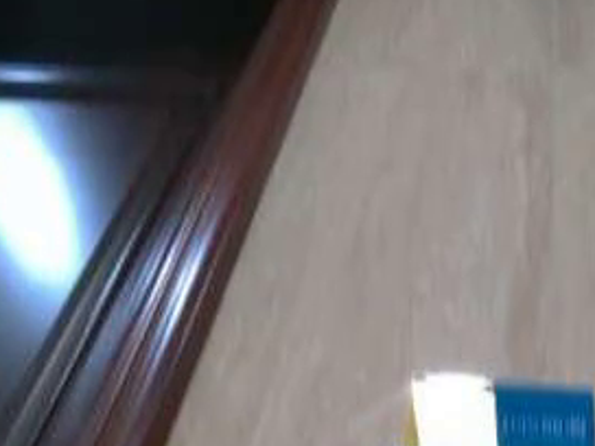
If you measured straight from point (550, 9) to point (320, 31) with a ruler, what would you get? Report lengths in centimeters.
25.4 centimeters
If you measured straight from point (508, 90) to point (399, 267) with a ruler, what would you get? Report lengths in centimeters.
22.1 centimeters
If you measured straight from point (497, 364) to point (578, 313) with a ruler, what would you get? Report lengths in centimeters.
7.0 centimeters
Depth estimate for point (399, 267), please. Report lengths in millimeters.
553 millimeters
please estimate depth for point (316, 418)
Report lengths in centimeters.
47.2 centimeters
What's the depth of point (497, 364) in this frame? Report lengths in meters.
0.468 meters
